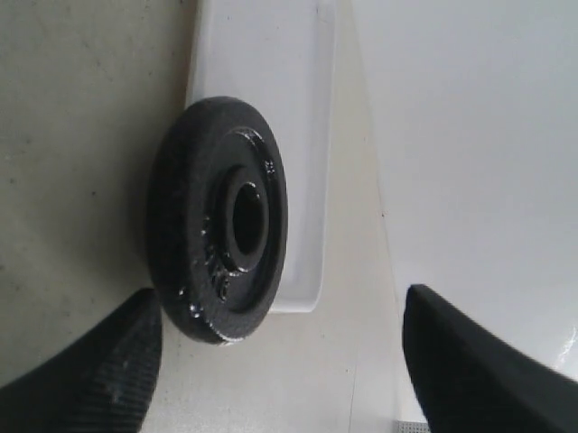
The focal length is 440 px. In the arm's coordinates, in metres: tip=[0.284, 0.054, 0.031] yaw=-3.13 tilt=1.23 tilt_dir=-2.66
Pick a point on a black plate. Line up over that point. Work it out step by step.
Black plate: pixel (222, 216)
Going straight down, the gripper lands at: (167, 305)
Error right in the picture ≈ 0.017 m
Error up in the picture ≈ 0.028 m
Picture right, in the arm's axes = (cos(yaw), sin(yaw)) = (cos(-3.13), sin(-3.13)) = (-1.000, -0.012)
Picture up, in the arm's axes = (-sin(yaw), cos(yaw)) = (0.012, -1.000)
Move = error right * picture right + error up * picture up = 0.017 * (-1.000, -0.012) + 0.028 * (0.012, -1.000) = (-0.017, -0.028) m
Target = tip + move = (0.284, 0.054) + (-0.017, -0.028) = (0.267, 0.026) m
Distance to move = sqrt((-0.017)^2 + (-0.028)^2) = 0.033 m
Lined up before the move (within 0.02 m)? 0.033 >= 0.02, so no
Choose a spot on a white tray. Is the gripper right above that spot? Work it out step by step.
White tray: pixel (262, 63)
Going straight down, the gripper lands at: (167, 305)
Error right in the picture ≈ 0.101 m
Error up in the picture ≈ 0.115 m
Picture right, in the arm's axes = (cos(yaw), sin(yaw)) = (cos(-3.13), sin(-3.13)) = (-1.000, -0.012)
Picture up, in the arm's axes = (-sin(yaw), cos(yaw)) = (0.012, -1.000)
Move = error right * picture right + error up * picture up = 0.101 * (-1.000, -0.012) + 0.115 * (0.012, -1.000) = (-0.100, -0.116) m
Target = tip + move = (0.284, 0.054) + (-0.100, -0.116) = (0.184, -0.062) m
Distance to move = sqrt((-0.100)^2 + (-0.116)^2) = 0.153 m
Lined up (within 0.02 m)? 0.153 >= 0.02, so no
